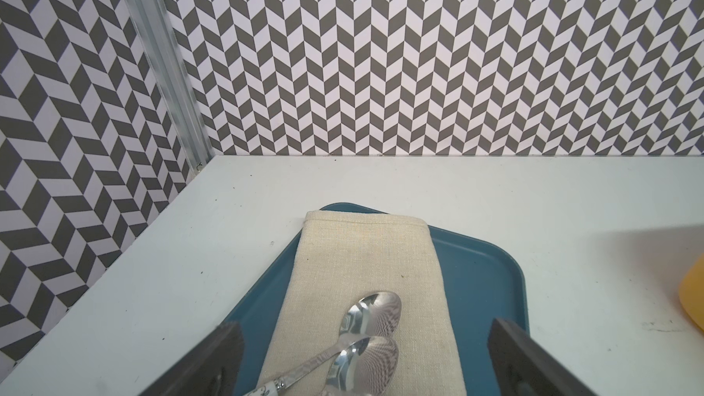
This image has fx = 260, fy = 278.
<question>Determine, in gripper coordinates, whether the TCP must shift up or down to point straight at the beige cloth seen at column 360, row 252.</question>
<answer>down</answer>
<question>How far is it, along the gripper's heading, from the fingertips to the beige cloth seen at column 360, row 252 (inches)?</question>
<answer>~5.4 inches</answer>
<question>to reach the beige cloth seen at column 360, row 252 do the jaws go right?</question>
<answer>yes</answer>
